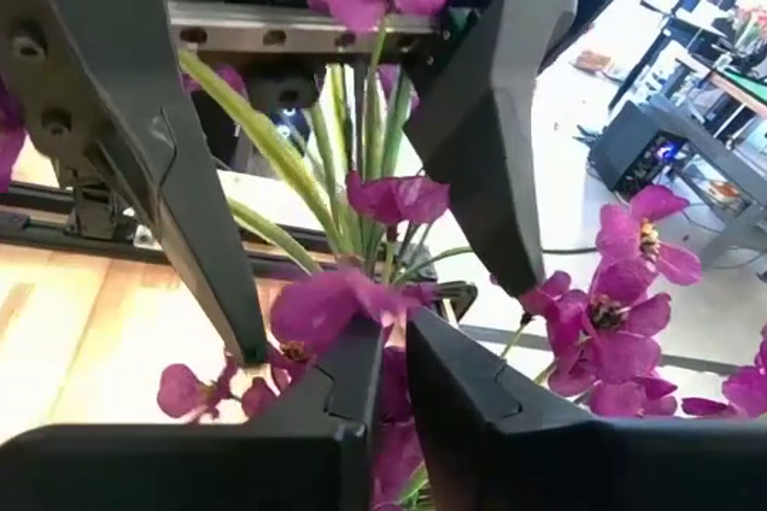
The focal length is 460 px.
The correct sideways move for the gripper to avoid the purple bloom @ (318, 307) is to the right.
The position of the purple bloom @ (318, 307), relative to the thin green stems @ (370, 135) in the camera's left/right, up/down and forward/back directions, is 1.2 cm left, 4.8 cm down and 4.0 cm back.
